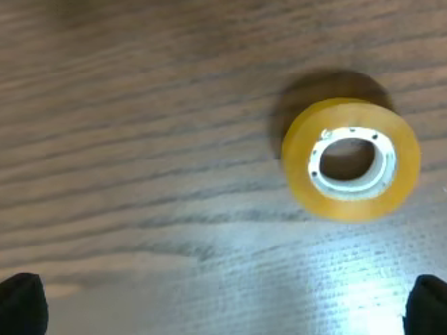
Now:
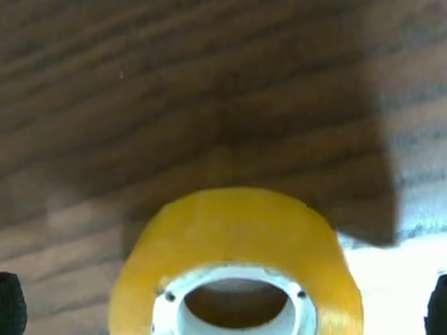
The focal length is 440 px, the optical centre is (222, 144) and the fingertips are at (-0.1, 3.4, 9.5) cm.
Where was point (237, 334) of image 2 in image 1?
[346, 182]
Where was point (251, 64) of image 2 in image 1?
[374, 31]
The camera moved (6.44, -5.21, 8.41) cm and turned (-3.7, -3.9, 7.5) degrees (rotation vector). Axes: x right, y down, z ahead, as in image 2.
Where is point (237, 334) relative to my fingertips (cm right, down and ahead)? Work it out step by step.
In image 1: (346, 182)
Lens distortion: small
Corrected for the turn = (346, 182) rotated by (3.7, 3.9, -7.5) degrees = (381, 135)
Disparity in y = 135 - 334 = -199 px
Pixels from centre = 135 - 144 = -9 px
Depth = (focal length · move down - pixels from centre · move ahead) / disparity = (440 · (-5.21) - (-9) · 8.41) / (-199) = (-2292.4 - (-75.69)) / (-199) = -2216.71 / (-199) = 11.1 cm
Right of the camera = (x - centre x) · depth / focal length = (237 - 222) · 11.1 / 440 = 0.4 cm
Down from the camera = (y - centre y) · depth / focal length = (334 - 144) · 11.1 / 440 = 4.8 cm
Offset = (right, down, depth) - fingertips = (0.4, 4.8, 11.1) - (-0.1, 3.4, 9.5) = (0.5, 1.4, 1.6) cm
Is that point where the fingertips would close? no
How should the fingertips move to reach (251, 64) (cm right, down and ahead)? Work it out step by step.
In image 1: (374, 31)
Lens distortion: small
Corrected for the turn = (374, 31) rotated by (3.7, 3.9, -7.5) degrees = (393, -25)
Disparity in x = 393 - 251 = 142 px
Pixels from centre = 393 - 222 = 171 px
Depth = (focal length · move right - pixels from centre · move ahead) / disparity = (440 · 6.44 - 171 · 8.41) / 142 = (2833.6 - 1438.11) / 142 = 1395.49 / 142 = 9.8 cm
Right of the camera = (x - centre x) · depth / focal length = (251 - 222) · 9.8 / 440 = 0.6 cm
Down from the camera = (y - centre y) · depth / focal length = (64 - 144) · 9.8 / 440 = -1.8 cm
Offset = (right, down, depth) - fingertips = (0.6, -1.8, 9.8) - (-0.1, 3.4, 9.5) = (0.7, -5.2, 0.3) cm
Is that point where the fingertips would close? no
